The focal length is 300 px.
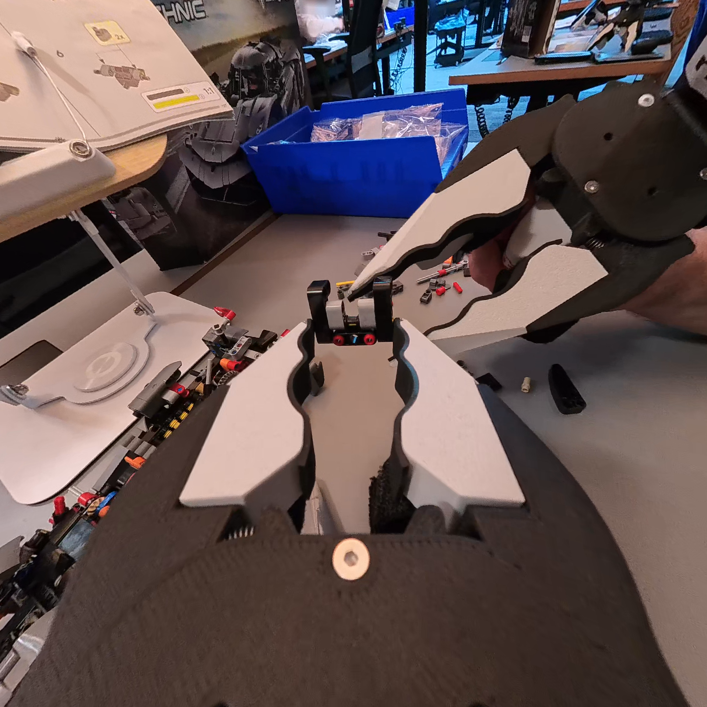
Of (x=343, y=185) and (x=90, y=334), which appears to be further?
(x=343, y=185)

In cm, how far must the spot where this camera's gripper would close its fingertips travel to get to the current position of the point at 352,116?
55.0

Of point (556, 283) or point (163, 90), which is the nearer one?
point (556, 283)

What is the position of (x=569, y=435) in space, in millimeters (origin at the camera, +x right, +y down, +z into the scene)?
(150, 57, 205)

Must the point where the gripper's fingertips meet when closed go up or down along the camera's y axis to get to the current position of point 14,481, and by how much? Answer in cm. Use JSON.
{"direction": "down", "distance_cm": 12.0}

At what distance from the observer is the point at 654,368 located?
22.7 centimetres

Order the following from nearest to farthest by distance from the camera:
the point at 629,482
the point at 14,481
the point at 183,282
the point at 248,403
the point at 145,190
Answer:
the point at 248,403 → the point at 629,482 → the point at 14,481 → the point at 145,190 → the point at 183,282

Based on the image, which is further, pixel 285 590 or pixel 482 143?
pixel 482 143

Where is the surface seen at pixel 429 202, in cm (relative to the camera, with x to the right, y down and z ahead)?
(3.7, -7.3, 14.4)

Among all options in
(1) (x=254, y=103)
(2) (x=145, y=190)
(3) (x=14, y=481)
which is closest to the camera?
(3) (x=14, y=481)

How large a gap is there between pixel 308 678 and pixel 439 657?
0.017m

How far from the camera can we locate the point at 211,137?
394 millimetres

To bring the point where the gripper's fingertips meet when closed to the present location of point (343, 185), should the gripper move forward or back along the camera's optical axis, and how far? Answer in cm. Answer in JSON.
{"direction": "forward", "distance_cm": 26.7}

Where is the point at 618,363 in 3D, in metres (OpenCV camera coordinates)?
(0.209, 0.008, 0.234)

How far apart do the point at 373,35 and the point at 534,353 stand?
2667 mm

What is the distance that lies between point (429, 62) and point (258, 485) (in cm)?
660.7

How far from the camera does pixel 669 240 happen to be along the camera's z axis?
123mm

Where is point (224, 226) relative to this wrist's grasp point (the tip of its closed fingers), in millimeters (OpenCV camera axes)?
(-194, -176, 294)

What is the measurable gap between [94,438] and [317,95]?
2521mm

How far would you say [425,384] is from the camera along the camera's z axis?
0.303ft

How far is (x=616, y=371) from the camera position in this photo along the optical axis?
0.753 ft

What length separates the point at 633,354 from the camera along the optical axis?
23.7 centimetres

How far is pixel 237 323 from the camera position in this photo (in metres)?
0.334

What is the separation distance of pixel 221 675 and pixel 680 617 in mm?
222

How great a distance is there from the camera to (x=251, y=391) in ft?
0.295

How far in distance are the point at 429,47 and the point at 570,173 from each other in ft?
21.717

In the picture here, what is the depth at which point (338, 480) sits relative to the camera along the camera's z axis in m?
0.209
